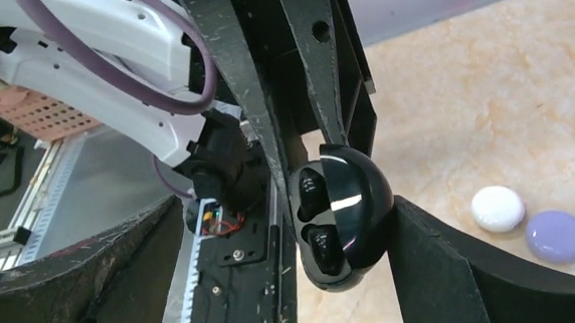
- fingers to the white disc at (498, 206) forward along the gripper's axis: 5.0 inches
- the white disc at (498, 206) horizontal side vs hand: right
